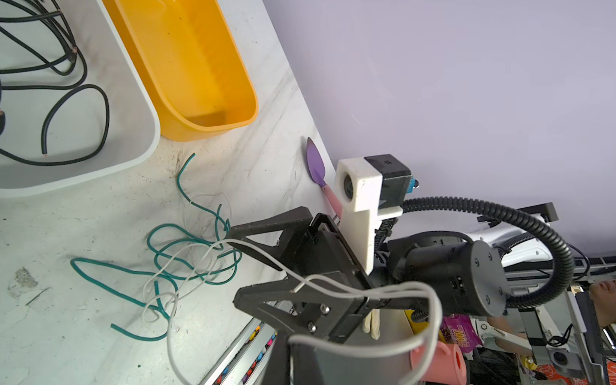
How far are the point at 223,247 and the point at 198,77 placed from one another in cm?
25.5

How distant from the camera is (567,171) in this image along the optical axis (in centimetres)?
53.9

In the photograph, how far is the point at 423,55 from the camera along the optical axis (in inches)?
22.78

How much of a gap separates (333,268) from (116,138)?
275mm

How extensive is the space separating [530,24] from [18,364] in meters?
0.813

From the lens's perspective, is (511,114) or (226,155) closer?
(226,155)

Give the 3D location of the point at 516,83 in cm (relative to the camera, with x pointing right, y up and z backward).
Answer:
(40.8, 19.9, -52.7)

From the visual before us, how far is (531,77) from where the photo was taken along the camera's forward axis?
51.6cm

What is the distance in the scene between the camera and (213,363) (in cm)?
30.0

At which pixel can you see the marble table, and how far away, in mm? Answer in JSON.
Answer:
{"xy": [38, 349], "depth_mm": 192}

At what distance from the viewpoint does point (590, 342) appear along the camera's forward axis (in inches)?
19.09

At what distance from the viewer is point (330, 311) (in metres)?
0.186

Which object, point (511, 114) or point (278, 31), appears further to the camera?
point (278, 31)

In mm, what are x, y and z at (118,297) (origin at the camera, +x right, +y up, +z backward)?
(-193, -100, -243)

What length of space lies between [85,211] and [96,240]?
0.094ft

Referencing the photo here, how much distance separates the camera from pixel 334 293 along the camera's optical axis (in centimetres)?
17.9

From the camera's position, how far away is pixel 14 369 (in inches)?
7.06

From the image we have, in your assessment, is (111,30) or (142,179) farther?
(142,179)

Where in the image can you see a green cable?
(112, 267)
